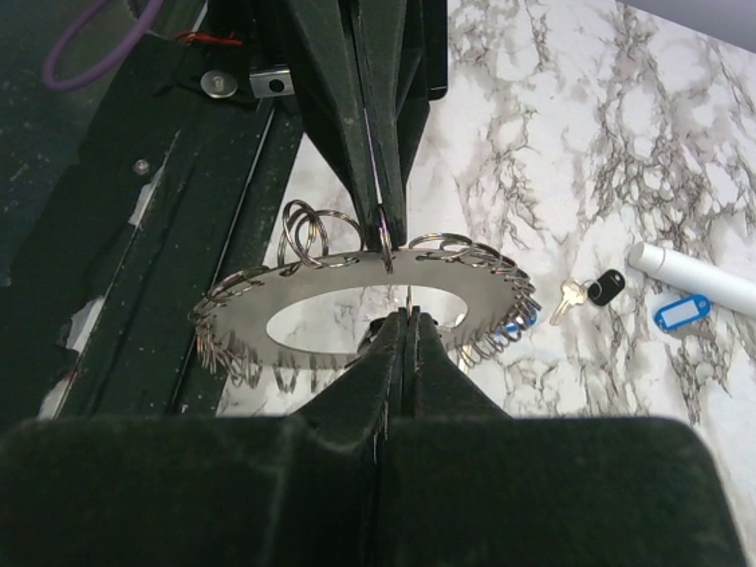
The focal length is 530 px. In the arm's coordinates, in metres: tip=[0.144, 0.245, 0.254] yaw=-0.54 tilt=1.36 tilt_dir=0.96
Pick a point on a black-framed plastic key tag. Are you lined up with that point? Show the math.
Black-framed plastic key tag: pixel (609, 284)
Spot straight below the gripper: (315, 443)
Error right in the picture ≈ 0.251 m
Error up in the picture ≈ 0.143 m
Picture right, in the arm's axes = (cos(yaw), sin(yaw)) = (cos(-0.54), sin(-0.54)) = (0.858, -0.514)
Picture up, in the arm's axes = (-sin(yaw), cos(yaw)) = (0.514, 0.858)
Move = error right * picture right + error up * picture up = 0.251 * (0.858, -0.514) + 0.143 * (0.514, 0.858) = (0.289, -0.006) m
Goal = tip + move = (0.144, 0.245) + (0.289, -0.006) = (0.433, 0.239) m
Distance to move = sqrt(0.289^2 + (-0.006)^2) = 0.289 m
Lined up (within 0.02 m)? 0.289 >= 0.02, so no
